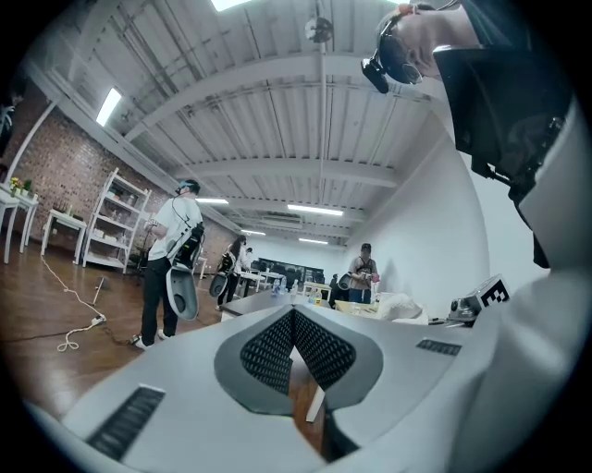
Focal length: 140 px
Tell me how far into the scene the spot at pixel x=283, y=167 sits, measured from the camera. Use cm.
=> The distance from the camera to the spot at pixel x=283, y=167 is 237.4cm.
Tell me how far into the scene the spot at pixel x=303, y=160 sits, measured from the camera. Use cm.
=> The distance from the camera to the spot at pixel x=303, y=160 is 233.8cm.
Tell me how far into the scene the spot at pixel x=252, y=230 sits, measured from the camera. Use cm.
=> The distance from the camera to the spot at pixel x=252, y=230 is 528.9cm.
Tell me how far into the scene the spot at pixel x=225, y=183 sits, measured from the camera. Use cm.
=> The distance from the camera to the spot at pixel x=225, y=183 is 364.9cm.
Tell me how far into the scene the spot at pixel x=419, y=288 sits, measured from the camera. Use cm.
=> The distance from the camera to the spot at pixel x=419, y=288 is 141.0cm.
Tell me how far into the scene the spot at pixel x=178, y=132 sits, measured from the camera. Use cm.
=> The distance from the camera to the spot at pixel x=178, y=132 is 188.5cm.
